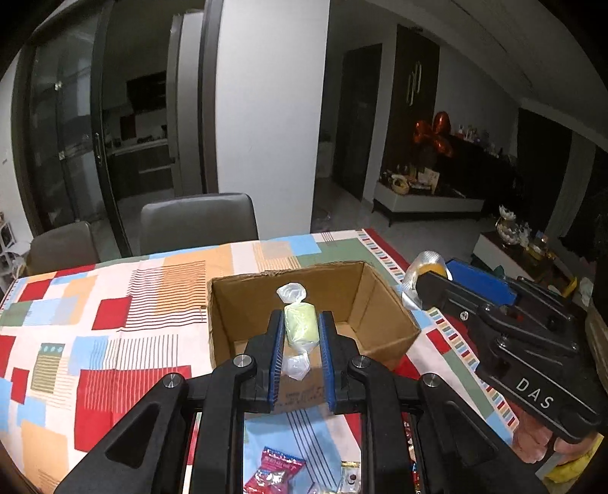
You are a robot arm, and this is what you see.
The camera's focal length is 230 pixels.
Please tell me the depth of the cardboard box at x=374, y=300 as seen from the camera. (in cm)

about 33.7 cm

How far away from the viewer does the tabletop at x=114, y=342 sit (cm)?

about 33.0 cm

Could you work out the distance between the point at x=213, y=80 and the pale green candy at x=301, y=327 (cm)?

about 129.9 cm

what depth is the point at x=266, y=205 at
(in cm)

about 142.8 cm

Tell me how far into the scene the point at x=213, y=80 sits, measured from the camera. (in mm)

about 882 mm

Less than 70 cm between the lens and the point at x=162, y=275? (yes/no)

yes

